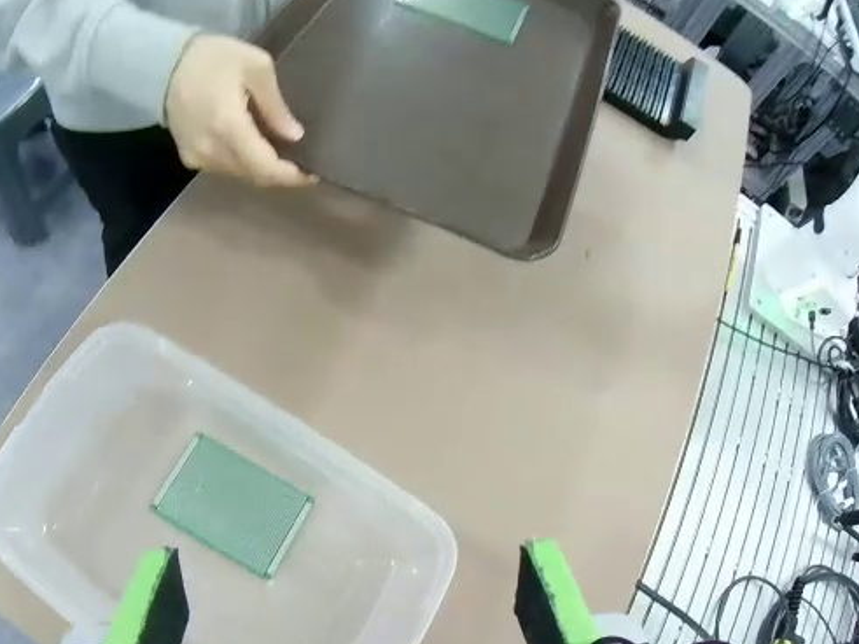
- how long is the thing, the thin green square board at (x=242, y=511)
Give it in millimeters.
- 117 millimeters
